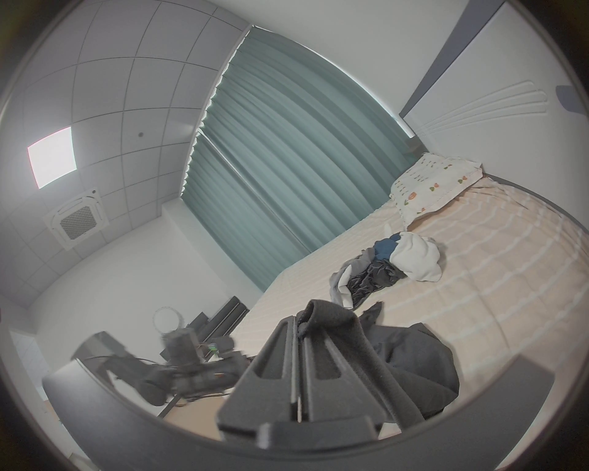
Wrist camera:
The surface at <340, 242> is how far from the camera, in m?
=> 1.303 meters
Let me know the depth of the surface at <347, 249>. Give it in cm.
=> 104.9 centimeters
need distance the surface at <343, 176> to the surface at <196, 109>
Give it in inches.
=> 89.0 inches
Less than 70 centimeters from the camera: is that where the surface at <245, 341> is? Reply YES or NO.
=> NO
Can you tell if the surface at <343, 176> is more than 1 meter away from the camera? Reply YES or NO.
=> YES
